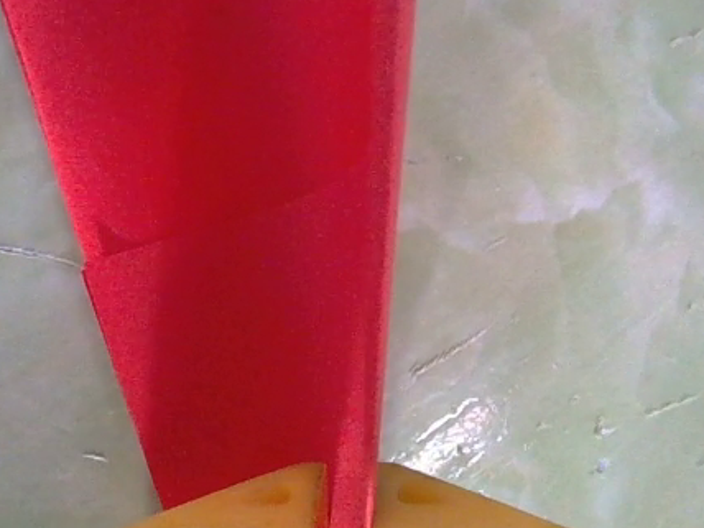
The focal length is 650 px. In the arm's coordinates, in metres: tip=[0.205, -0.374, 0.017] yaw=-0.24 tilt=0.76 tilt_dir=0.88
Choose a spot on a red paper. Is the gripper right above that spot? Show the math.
Red paper: at (208, 10)
Spot straight below the gripper: (337, 452)
Error right in the image ≈ -0.022 m
Error up in the image ≈ 0.066 m
Image right, in the arm's axes = (cos(yaw), sin(yaw)) = (cos(-0.24), sin(-0.24)) = (0.971, -0.238)
Image up, in the arm's axes = (-sin(yaw), cos(yaw)) = (0.238, 0.971)
Move = error right × image right + error up × image up = -0.022 × (0.971, -0.238) + 0.066 × (0.238, 0.971) = (-0.006, 0.069) m
Goal = tip + move = (0.205, -0.374) + (-0.006, 0.069) = (0.199, -0.305) m
Length of the move = √((-0.006)² + 0.069²) = 0.069 m
Lined up (within 0.02 m)? 0.069 ≥ 0.02, so no
